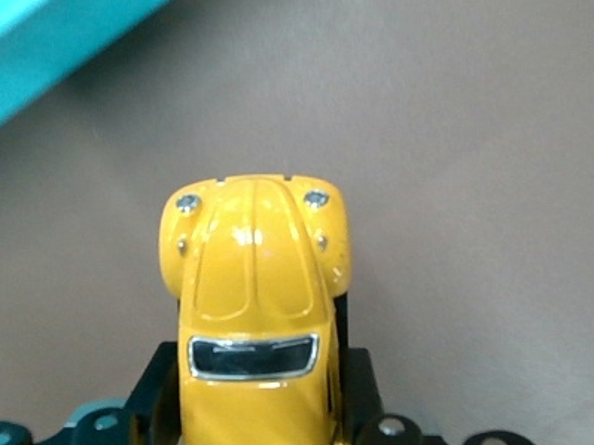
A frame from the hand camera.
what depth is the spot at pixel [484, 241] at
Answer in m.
0.312 meters from the camera.
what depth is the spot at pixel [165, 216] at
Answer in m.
0.144 meters from the camera.
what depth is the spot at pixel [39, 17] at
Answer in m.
0.226 meters from the camera.
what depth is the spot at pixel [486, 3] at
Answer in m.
0.295 meters from the camera.
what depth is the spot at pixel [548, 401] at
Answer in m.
0.322 meters from the camera.
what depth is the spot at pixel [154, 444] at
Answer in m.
0.130 meters from the camera.
